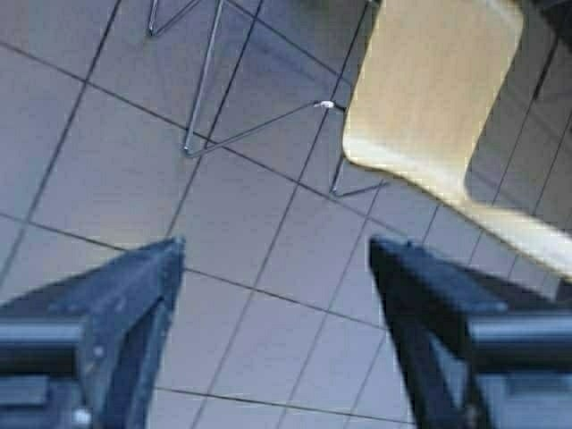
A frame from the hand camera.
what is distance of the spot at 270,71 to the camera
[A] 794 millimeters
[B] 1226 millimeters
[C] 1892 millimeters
B
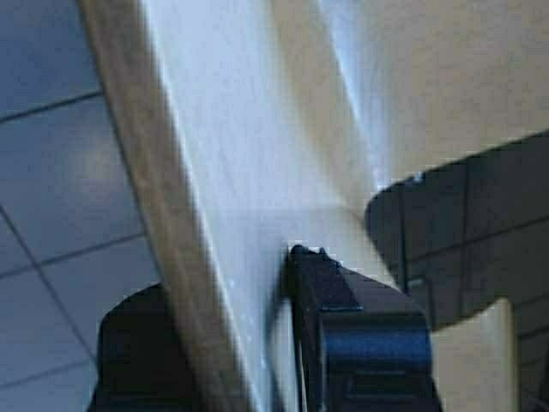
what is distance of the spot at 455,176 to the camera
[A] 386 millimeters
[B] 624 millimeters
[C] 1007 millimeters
C
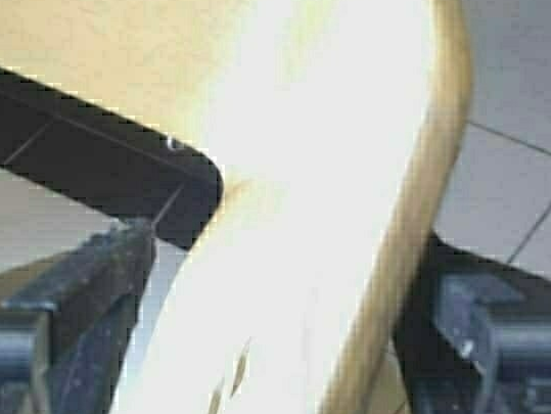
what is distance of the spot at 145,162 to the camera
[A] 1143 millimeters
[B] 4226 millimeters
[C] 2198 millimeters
A
